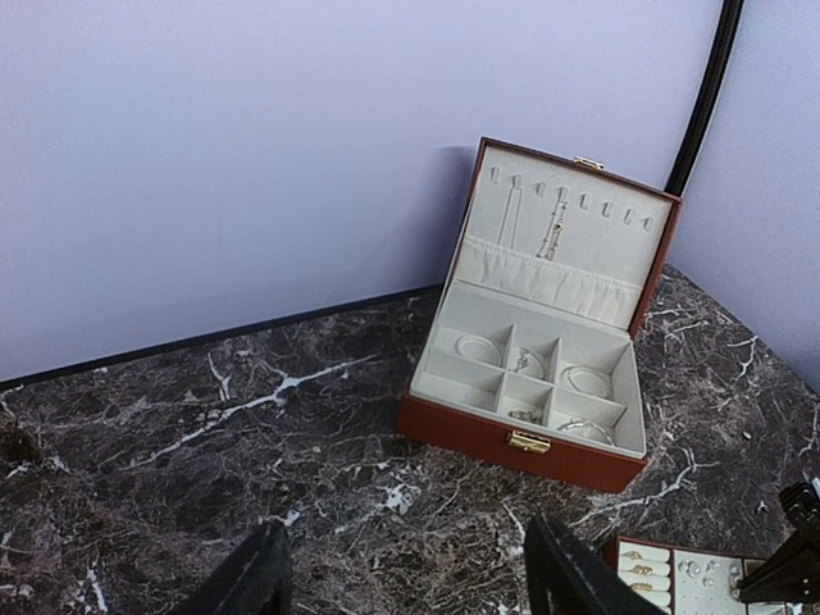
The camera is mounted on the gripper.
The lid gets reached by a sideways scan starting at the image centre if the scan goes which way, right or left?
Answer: right
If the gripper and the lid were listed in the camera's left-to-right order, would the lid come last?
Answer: yes
